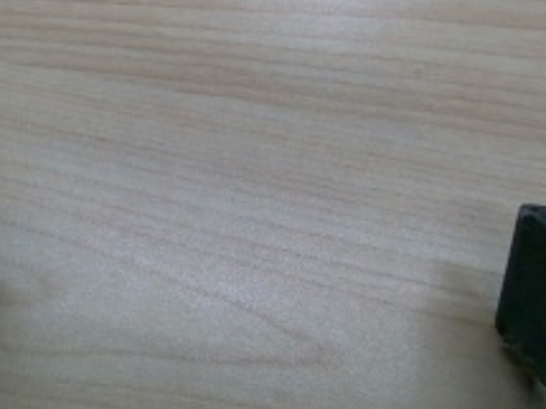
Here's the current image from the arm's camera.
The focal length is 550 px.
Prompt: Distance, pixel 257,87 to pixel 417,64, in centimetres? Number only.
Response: 3.6

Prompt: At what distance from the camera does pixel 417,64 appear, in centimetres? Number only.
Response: 12.9

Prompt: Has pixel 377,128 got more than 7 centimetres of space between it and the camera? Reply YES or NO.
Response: YES

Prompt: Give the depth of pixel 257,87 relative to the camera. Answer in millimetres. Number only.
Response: 121

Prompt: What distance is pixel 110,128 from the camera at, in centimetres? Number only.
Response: 11.3

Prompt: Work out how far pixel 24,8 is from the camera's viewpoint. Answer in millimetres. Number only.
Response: 123

